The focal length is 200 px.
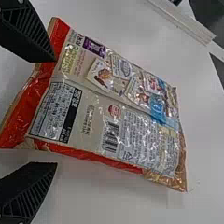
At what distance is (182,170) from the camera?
255mm

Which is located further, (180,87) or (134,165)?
(180,87)

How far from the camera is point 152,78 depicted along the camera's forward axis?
0.973ft

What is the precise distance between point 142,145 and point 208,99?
319mm

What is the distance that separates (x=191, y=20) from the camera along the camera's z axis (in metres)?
0.61

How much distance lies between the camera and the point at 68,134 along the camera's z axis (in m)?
0.19

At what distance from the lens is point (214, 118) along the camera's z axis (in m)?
0.43

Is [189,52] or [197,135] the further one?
[189,52]

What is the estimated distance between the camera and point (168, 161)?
239 millimetres

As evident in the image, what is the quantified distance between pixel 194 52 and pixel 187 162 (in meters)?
0.39

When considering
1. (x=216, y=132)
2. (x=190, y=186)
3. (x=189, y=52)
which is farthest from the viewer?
(x=189, y=52)

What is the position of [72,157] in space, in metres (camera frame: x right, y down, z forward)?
(-0.042, 0.048, 0.220)

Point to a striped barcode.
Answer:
(110, 135)

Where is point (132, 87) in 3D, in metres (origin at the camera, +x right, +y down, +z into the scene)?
(0.026, -0.032, 0.259)

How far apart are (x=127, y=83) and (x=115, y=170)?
0.11m

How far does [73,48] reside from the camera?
0.24m

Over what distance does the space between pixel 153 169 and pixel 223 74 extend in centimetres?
316.6

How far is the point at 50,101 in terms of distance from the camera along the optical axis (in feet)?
0.65
